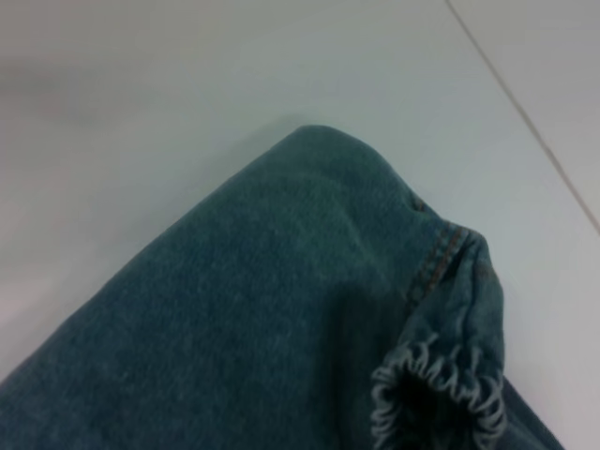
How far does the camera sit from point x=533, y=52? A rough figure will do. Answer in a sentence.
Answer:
Point x=533, y=52 appears at a camera distance of 39 cm.
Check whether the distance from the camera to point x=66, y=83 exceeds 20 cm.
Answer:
Yes
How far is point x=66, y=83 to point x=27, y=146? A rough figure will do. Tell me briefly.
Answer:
Straight-line distance, point x=66, y=83 to point x=27, y=146: 4 cm.
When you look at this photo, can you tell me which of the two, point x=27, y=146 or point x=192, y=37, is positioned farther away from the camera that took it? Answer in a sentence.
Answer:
From the camera's viewpoint, the farther of point x=27, y=146 and point x=192, y=37 is point x=192, y=37.
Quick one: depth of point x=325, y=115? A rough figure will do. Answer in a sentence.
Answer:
The estimated depth of point x=325, y=115 from the camera is 31 cm.
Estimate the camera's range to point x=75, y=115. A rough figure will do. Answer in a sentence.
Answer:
Point x=75, y=115 sits 26 cm from the camera.
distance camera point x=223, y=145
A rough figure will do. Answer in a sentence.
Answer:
The camera depth at point x=223, y=145 is 28 cm.
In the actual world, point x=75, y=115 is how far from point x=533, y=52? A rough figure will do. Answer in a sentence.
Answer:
The 3D distance between point x=75, y=115 and point x=533, y=52 comes to 30 cm.
